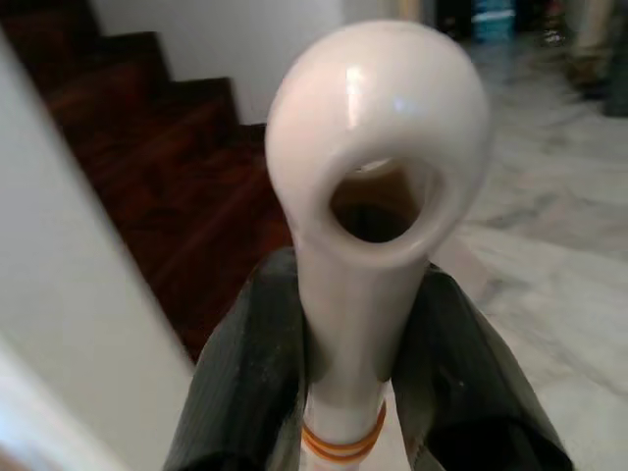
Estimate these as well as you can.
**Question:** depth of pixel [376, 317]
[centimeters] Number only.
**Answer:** 6.5

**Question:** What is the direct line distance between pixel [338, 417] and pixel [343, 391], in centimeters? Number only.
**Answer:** 1.4

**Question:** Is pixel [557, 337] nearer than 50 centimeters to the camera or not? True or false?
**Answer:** False

